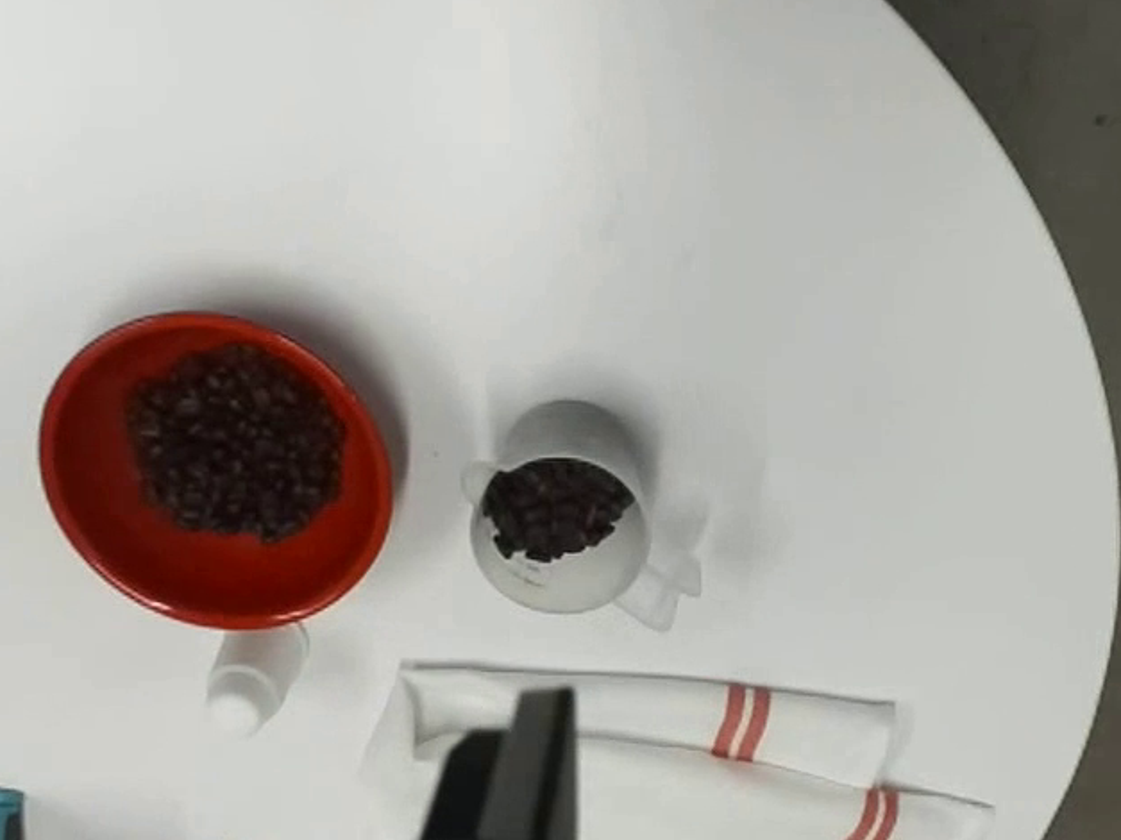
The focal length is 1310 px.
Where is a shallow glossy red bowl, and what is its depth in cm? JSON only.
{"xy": [231, 583], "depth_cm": 66.7}
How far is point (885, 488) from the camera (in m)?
0.677
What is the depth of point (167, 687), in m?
0.731
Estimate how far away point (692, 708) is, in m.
0.741
